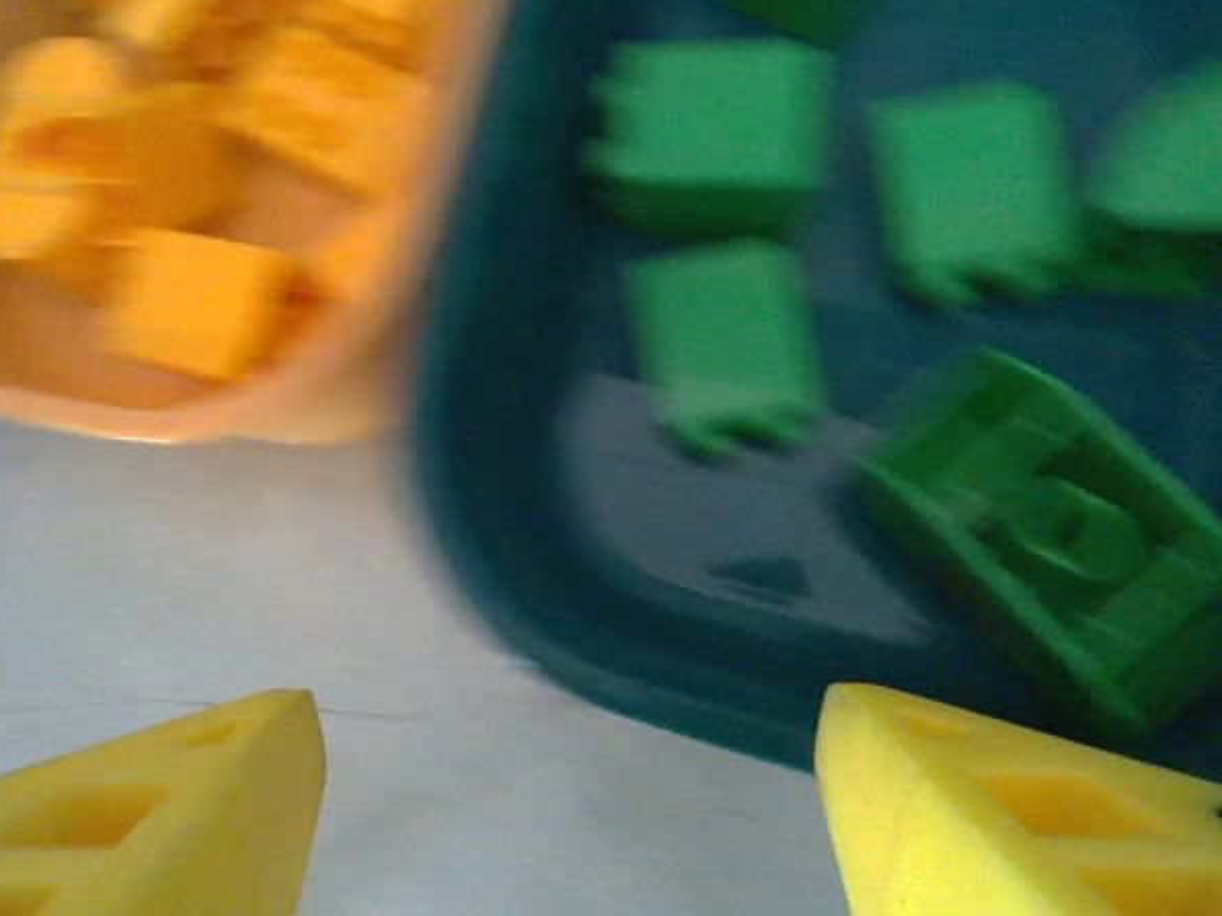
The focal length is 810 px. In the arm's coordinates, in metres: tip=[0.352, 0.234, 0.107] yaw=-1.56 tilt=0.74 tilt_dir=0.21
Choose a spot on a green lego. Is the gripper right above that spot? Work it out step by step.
Green lego: pixel (717, 311)
Where the gripper would land: (600, 712)
Error right in the image ≈ 0.021 m
Error up in the image ≈ 0.081 m
Image right, in the arm's axes = (cos(yaw), sin(yaw)) = (cos(-1.56), sin(-1.56)) = (0.011, -1.000)
Image up, in the arm's axes = (-sin(yaw), cos(yaw)) = (1.000, 0.011)
Move = error right * image right + error up * image up = 0.021 * (0.011, -1.000) + 0.081 * (1.000, 0.011) = (0.081, -0.020) m
New position = tip + move = (0.352, 0.234) + (0.081, -0.020) = (0.433, 0.214) m
Length of the move = sqrt(0.081^2 + (-0.020)^2) = 0.083 m
Lined up (within 0.02 m)? 0.083 >= 0.02, so no
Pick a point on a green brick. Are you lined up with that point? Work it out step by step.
Green brick: pixel (978, 198)
Where the gripper would land: (600, 712)
Error right in the image ≈ 0.076 m
Error up in the image ≈ 0.099 m
Image right, in the arm's axes = (cos(yaw), sin(yaw)) = (cos(-1.56), sin(-1.56)) = (0.011, -1.000)
Image up, in the arm's axes = (-sin(yaw), cos(yaw)) = (1.000, 0.011)
Move = error right * image right + error up * image up = 0.076 * (0.011, -1.000) + 0.099 * (1.000, 0.011) = (0.100, -0.075) m
New position = tip + move = (0.352, 0.234) + (0.100, -0.075) = (0.452, 0.159) m
Length of the move = sqrt(0.100^2 + (-0.075)^2) = 0.125 m
Lined up (within 0.02 m)? 0.125 >= 0.02, so no
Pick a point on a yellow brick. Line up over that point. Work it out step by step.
Yellow brick: pixel (198, 304)
Where the gripper would land: (600, 712)
Error right in the image ≈ -0.096 m
Error up in the image ≈ 0.087 m
Image right, in the arm's axes = (cos(yaw), sin(yaw)) = (cos(-1.56), sin(-1.56)) = (0.011, -1.000)
Image up, in the arm's axes = (-sin(yaw), cos(yaw)) = (1.000, 0.011)
Move = error right * image right + error up * image up = -0.096 * (0.011, -1.000) + 0.087 * (1.000, 0.011) = (0.086, 0.097) m
New position = tip + move = (0.352, 0.234) + (0.086, 0.097) = (0.438, 0.331) m
Length of the move = sqrt(0.086^2 + 0.097^2) = 0.130 m
Lined up before moving (within 0.02 m)? 0.130 >= 0.02, so no
